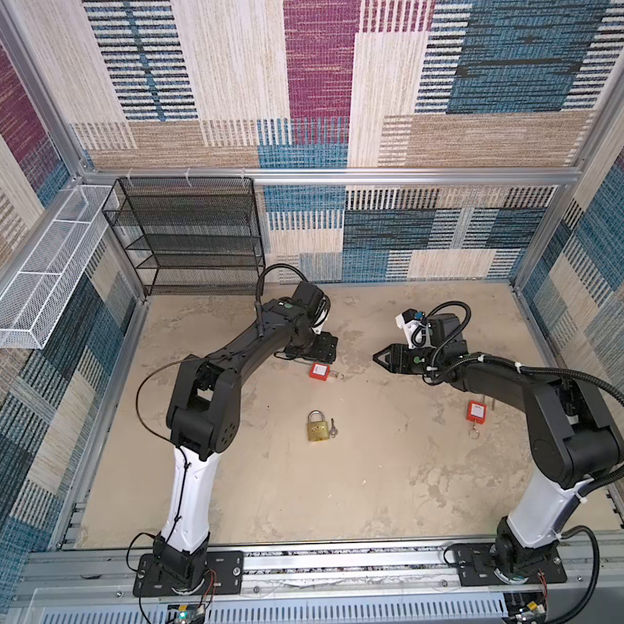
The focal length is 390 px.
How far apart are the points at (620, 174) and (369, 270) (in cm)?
64.7
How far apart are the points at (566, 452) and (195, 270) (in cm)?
104.5
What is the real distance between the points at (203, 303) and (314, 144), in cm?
55.8
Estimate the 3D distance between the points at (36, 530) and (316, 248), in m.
0.932
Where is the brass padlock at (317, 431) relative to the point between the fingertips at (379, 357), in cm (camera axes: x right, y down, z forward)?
-15.1, 16.7, -4.9
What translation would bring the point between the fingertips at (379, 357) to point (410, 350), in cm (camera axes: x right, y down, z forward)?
5.5, -2.2, -8.9
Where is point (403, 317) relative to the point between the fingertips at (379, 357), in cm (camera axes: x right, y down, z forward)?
4.8, -9.6, -5.3
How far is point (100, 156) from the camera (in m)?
0.938
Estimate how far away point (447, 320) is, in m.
0.777
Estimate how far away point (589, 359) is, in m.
0.977
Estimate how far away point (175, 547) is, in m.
0.633
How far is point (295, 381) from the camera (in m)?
1.016
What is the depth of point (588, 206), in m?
0.969
